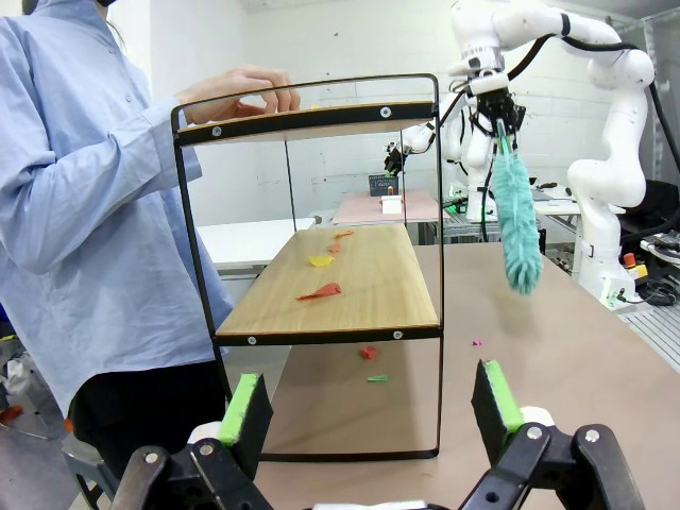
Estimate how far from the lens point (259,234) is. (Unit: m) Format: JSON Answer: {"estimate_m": 1.443}
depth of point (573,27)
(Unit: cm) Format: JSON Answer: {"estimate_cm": 62.7}
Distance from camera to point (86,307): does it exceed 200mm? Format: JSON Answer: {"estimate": true}
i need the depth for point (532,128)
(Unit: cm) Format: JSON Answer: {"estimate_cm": 324.7}
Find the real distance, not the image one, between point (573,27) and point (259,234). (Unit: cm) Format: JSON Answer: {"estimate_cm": 123.1}
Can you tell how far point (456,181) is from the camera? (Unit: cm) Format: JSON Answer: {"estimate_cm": 291.1}
